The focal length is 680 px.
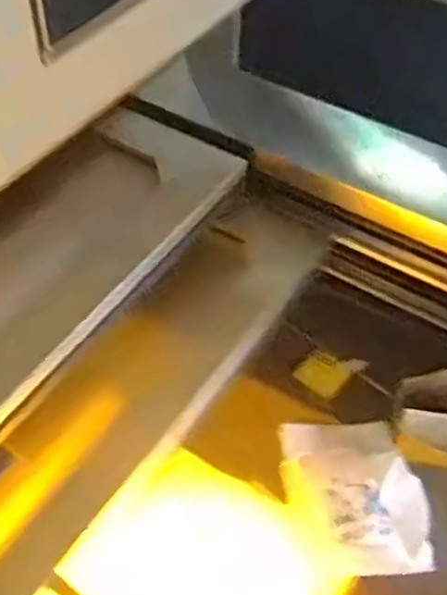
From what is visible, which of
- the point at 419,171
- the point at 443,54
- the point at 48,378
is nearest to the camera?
the point at 48,378

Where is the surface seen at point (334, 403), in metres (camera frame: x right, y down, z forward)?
(0.178, 0.170, 1.091)

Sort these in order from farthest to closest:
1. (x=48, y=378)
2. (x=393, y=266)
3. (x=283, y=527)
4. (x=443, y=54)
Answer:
(x=443, y=54) → (x=393, y=266) → (x=283, y=527) → (x=48, y=378)

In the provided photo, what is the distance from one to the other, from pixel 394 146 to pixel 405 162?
4.8 centimetres

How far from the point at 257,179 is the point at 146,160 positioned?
17.6 centimetres

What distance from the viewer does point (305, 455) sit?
95.0 centimetres

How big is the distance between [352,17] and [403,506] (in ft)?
3.385

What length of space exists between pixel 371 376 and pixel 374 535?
29.6 cm

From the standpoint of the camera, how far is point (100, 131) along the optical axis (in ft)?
3.384

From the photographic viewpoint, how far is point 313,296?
1.087m

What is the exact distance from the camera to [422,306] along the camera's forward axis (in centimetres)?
103.6

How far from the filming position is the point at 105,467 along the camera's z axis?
1049 millimetres

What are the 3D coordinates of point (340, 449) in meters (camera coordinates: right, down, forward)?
(0.163, 0.212, 0.953)

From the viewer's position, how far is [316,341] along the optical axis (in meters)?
1.096

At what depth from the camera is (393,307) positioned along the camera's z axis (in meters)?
1.057

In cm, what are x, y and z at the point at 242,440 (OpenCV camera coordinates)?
(2.6, 19.8, 94.3)

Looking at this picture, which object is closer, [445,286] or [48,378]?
[48,378]

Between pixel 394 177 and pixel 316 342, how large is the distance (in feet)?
2.493

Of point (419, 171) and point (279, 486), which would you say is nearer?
point (279, 486)

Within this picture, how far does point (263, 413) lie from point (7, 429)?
35.2 cm

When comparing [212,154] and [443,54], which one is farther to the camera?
[443,54]

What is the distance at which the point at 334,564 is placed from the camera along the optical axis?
36.11 inches

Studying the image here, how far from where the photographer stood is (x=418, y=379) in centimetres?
106.2
